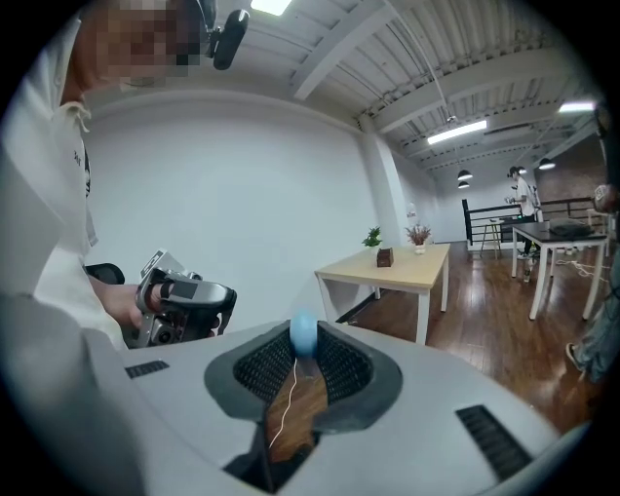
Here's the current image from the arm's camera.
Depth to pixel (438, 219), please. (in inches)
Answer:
151.0 inches from the camera.
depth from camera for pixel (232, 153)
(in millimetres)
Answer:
The depth is 1030 millimetres.
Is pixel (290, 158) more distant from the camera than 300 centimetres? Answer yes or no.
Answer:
no
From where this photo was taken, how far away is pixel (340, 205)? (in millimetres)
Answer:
1656 millimetres or so.
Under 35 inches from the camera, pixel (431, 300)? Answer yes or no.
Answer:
no
